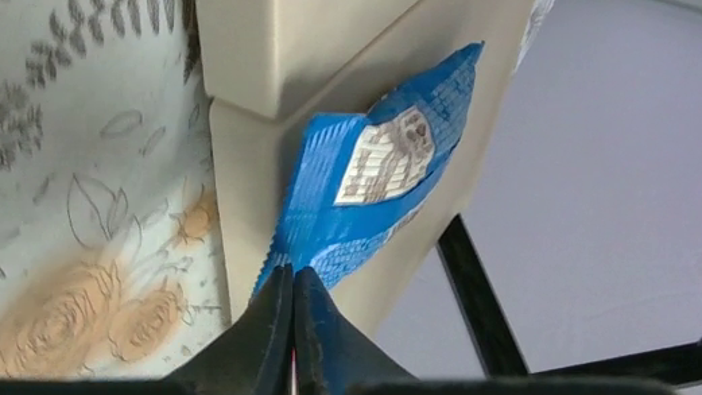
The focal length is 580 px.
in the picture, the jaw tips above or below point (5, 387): Above
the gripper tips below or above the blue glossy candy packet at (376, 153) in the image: Below
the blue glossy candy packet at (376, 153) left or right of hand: Right
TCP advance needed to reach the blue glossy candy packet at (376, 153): 2.2 centimeters
